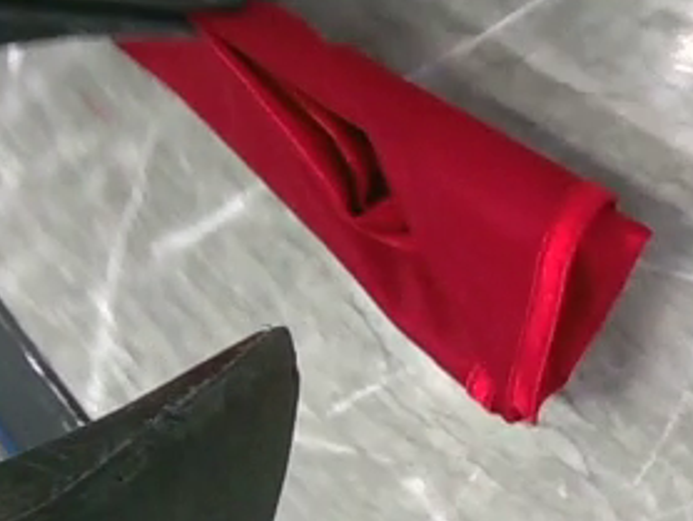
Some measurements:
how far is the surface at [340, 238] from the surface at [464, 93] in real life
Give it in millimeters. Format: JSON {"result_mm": 53}
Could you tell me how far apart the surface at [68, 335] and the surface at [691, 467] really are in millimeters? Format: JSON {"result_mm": 282}
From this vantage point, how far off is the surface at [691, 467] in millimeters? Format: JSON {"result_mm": 248}
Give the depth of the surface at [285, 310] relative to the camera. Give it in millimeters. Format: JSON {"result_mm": 341}
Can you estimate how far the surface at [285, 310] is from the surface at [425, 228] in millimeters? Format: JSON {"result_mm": 113}
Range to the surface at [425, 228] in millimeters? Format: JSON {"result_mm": 238}
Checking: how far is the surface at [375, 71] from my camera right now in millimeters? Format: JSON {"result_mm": 247}
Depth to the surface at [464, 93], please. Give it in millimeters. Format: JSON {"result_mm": 264}
